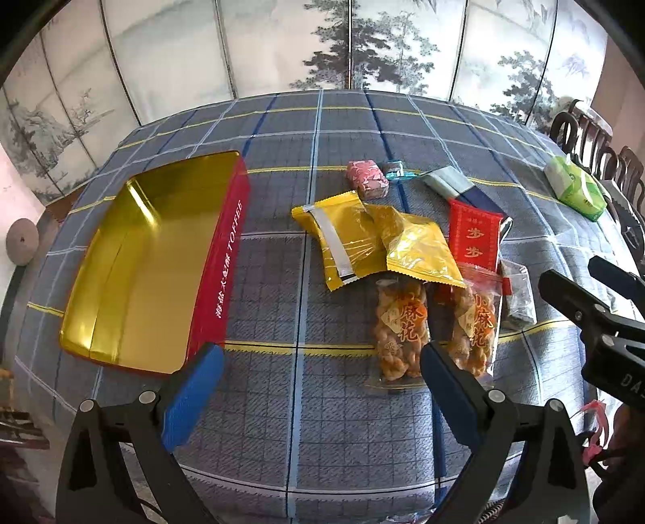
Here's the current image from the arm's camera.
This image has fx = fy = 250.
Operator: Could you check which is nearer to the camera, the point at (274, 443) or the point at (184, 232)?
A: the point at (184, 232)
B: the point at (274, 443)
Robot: B
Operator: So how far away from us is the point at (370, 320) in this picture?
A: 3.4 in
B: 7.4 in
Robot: B
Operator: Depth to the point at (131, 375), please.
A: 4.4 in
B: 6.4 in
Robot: B
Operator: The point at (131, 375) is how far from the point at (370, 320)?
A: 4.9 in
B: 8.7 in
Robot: B
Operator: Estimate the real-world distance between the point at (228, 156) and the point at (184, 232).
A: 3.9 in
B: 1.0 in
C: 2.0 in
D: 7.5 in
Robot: A
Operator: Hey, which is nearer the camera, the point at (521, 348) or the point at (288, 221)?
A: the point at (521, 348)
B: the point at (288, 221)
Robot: A
